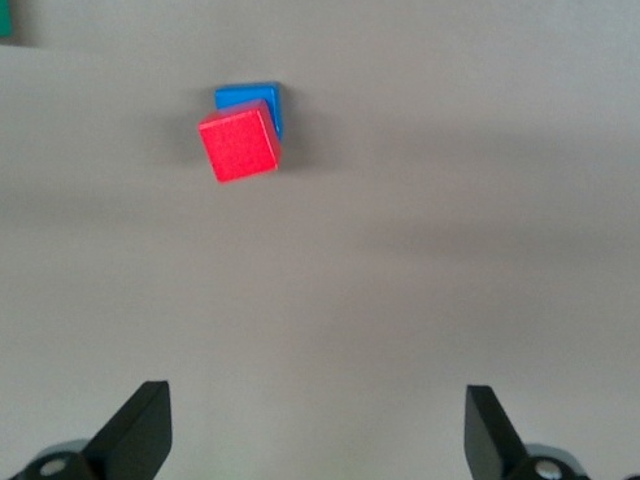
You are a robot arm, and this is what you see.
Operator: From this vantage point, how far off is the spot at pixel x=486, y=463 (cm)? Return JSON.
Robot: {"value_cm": 12.7}
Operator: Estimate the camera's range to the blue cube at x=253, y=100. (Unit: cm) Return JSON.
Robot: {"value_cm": 41.1}
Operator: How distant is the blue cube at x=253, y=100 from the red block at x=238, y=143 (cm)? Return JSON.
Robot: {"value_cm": 5.0}
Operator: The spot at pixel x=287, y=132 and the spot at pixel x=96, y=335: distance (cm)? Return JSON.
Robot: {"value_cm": 30.4}
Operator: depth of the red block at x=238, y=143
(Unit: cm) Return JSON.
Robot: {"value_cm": 38.4}
